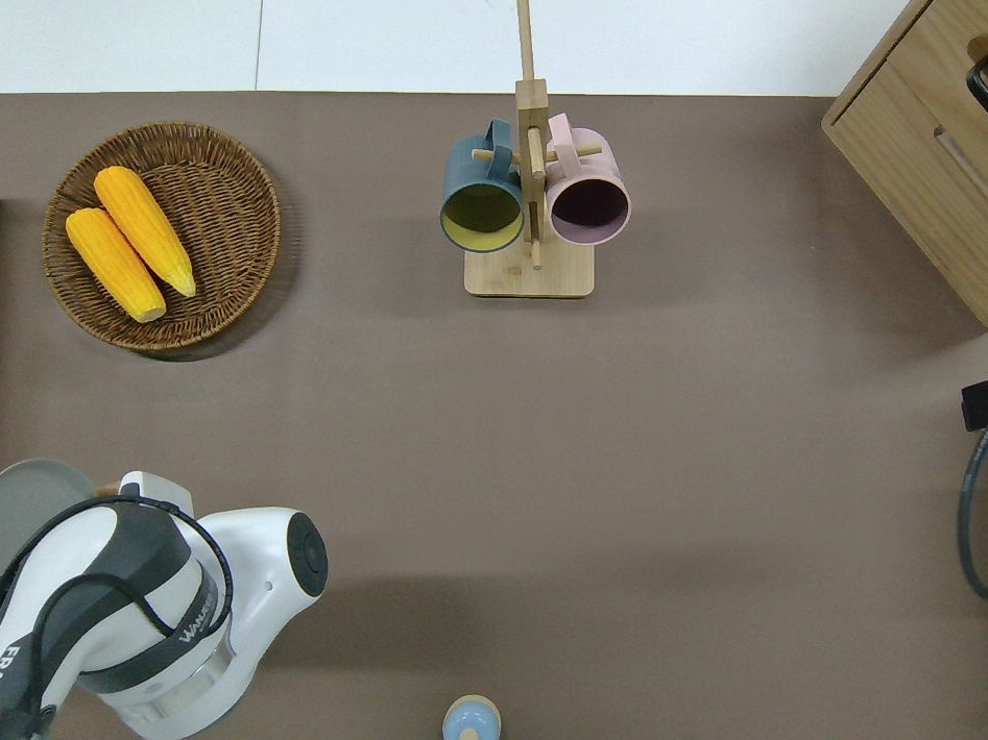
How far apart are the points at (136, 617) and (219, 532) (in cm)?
11.9
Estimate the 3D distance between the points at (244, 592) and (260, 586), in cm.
1.2
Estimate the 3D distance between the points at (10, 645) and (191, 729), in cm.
14.0
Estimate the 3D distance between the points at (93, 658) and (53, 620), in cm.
5.0
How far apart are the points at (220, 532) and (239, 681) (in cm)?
11.3
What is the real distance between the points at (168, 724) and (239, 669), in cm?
5.2
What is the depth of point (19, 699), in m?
0.38
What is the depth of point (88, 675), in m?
0.46
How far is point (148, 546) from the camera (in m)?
0.46
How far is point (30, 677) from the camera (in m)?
0.39
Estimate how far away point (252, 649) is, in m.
0.53
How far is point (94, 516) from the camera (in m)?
0.47
